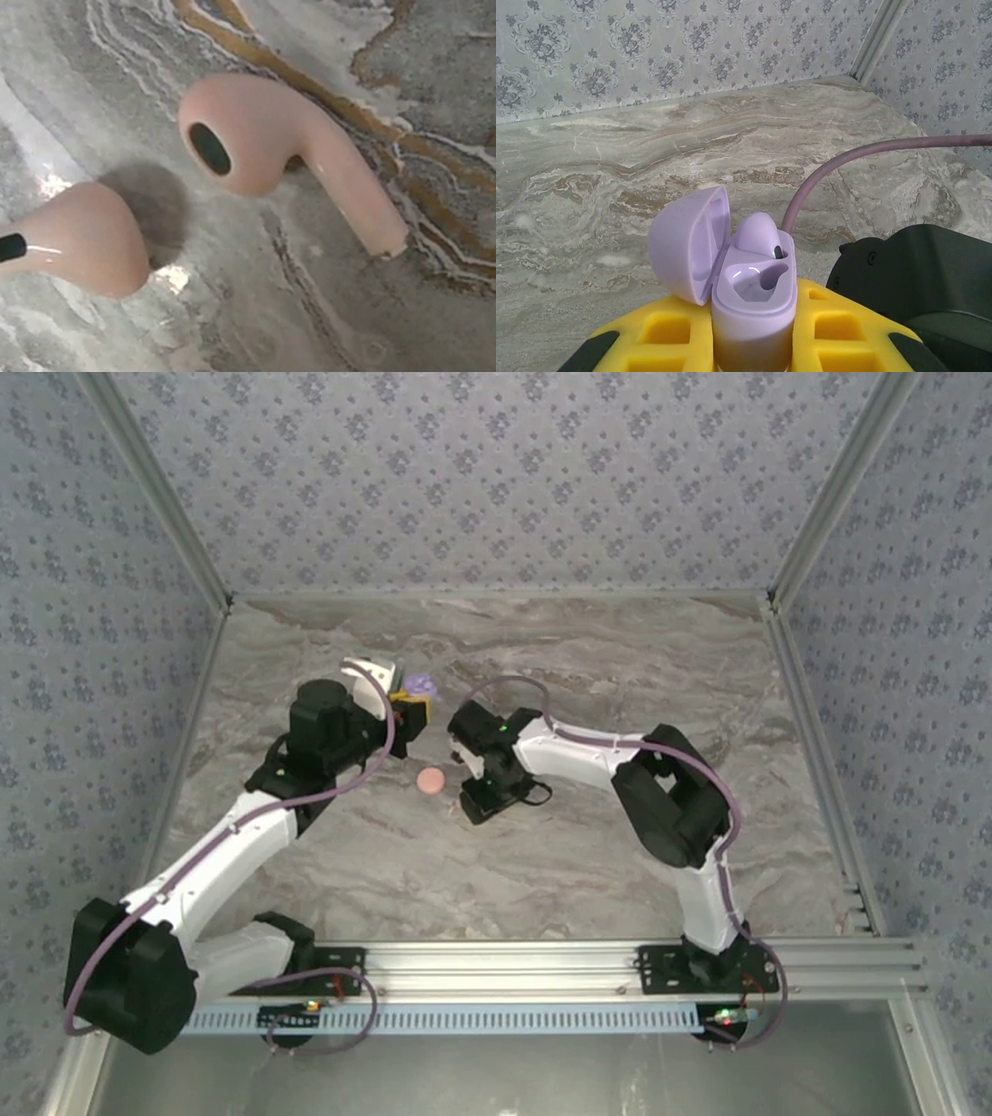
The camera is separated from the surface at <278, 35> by 8 centimetres.
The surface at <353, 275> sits 9 centimetres from the camera.
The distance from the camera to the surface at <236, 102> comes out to 7 centimetres.
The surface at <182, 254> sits 9 centimetres from the camera.
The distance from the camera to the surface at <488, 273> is 8 centimetres.
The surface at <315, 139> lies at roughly 8 centimetres from the camera.
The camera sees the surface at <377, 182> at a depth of 8 centimetres.
